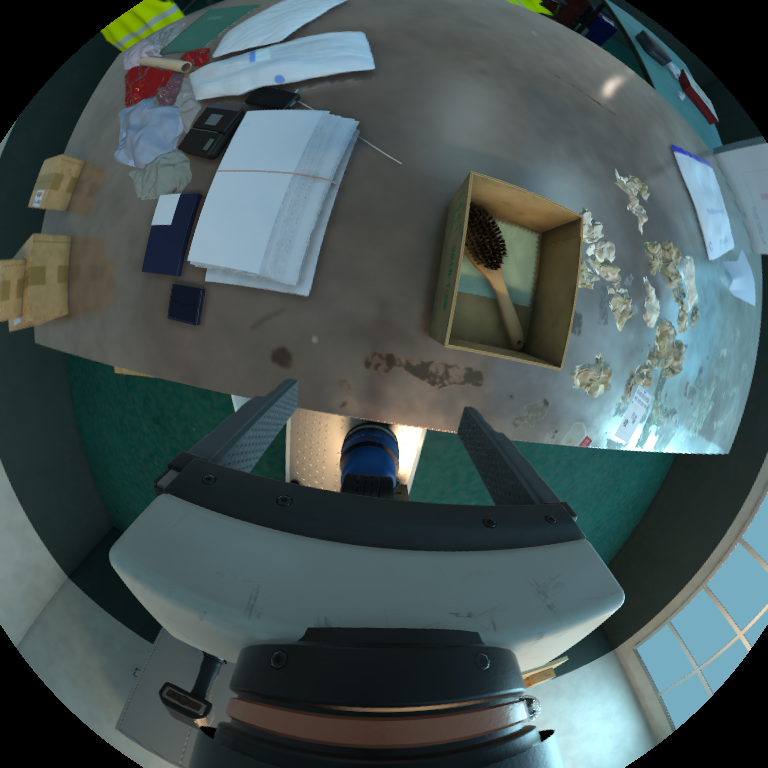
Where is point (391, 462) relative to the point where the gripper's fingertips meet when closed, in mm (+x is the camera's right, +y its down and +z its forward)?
(26, 224, 611)

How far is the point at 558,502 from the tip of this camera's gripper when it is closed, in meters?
0.142

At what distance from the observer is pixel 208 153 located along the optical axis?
0.882ft

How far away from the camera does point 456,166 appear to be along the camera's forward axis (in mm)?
317

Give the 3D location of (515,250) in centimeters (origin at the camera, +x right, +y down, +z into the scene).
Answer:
(20.1, -20.4, 34.9)

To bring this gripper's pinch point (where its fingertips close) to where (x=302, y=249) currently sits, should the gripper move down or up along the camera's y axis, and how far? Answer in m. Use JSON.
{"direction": "up", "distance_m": 0.205}

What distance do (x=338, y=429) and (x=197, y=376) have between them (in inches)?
25.76

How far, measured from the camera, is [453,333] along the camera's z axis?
0.388 meters

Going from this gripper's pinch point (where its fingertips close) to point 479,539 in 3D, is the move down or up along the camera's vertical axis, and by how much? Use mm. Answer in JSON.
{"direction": "down", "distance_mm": 23}

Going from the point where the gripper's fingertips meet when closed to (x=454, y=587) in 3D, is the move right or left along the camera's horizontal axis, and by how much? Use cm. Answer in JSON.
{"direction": "right", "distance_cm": 1.8}

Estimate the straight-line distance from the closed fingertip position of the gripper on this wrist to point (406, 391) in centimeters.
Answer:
21.2

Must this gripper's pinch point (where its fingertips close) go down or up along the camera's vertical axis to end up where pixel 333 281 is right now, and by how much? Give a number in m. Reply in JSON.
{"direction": "up", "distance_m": 0.166}

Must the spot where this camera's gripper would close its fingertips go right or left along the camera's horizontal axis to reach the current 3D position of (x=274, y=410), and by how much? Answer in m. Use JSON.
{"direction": "left", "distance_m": 0.062}

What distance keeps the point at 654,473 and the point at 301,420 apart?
2866 mm

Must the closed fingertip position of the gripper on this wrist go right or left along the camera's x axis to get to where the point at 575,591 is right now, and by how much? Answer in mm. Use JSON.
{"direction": "right", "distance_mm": 50}

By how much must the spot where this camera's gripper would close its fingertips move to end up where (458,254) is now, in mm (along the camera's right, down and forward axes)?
(84, -160, 60)

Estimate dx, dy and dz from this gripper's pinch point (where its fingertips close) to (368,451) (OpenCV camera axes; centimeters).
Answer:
(-4.5, 18.8, 60.9)

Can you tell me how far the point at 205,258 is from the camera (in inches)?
12.84

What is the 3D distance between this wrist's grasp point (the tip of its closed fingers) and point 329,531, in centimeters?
15.0

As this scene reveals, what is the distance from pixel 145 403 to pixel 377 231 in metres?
1.807
